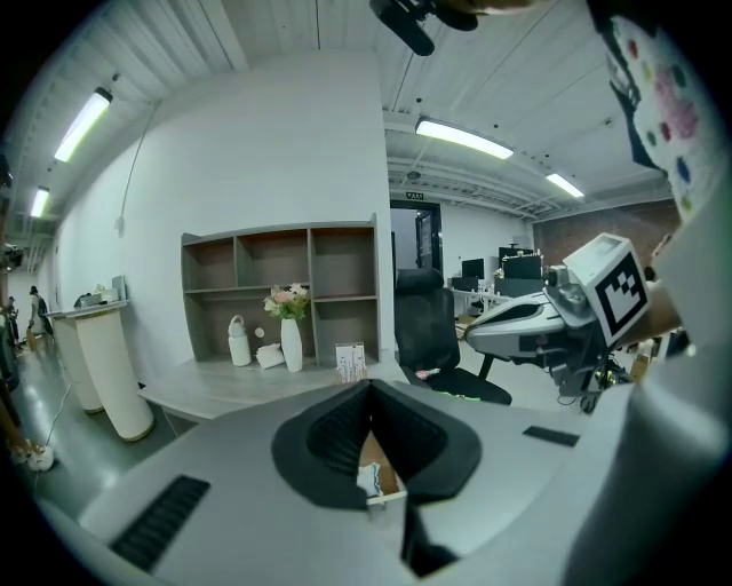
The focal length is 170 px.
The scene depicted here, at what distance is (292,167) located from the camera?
677mm

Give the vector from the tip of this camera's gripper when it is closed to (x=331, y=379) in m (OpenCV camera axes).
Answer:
(-0.131, 0.249, 0.455)

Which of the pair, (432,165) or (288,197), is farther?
(432,165)

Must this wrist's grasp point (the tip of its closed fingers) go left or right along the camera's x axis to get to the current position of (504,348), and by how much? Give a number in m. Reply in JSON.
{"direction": "right", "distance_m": 0.130}

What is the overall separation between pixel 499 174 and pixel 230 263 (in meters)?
3.69

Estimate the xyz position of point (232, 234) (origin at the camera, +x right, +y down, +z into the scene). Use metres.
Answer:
(-0.528, -0.237, 0.564)

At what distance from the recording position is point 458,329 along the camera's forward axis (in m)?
2.65

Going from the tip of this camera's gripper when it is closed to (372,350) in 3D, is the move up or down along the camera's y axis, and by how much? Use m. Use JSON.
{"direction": "down", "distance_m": 0.215}

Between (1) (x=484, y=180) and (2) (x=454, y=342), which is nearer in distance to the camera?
(2) (x=454, y=342)

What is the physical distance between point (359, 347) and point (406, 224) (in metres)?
3.62

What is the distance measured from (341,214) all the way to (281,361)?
0.69 m

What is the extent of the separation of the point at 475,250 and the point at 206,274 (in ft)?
13.86

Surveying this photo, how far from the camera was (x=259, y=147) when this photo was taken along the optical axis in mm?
642

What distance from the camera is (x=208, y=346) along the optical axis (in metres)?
0.68

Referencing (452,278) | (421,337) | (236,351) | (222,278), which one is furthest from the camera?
(452,278)

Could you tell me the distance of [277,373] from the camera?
23.06 inches

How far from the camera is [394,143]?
5.929ft

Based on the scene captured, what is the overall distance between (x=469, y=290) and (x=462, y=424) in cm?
314.9

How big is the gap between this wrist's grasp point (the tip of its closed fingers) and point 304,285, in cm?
56.8

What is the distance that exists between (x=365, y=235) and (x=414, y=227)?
10.933 ft

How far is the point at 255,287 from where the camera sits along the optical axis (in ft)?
1.97

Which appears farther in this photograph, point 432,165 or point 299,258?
point 432,165

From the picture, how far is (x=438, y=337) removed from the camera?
1.04m

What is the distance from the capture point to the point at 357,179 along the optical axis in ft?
2.35

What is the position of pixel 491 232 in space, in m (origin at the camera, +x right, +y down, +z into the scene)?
(2.874, -1.401, 3.341)

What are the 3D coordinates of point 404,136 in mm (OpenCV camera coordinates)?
(471, -1944, 1671)

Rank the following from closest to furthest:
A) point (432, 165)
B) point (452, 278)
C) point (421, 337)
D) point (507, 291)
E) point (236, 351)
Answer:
point (236, 351) → point (421, 337) → point (507, 291) → point (432, 165) → point (452, 278)
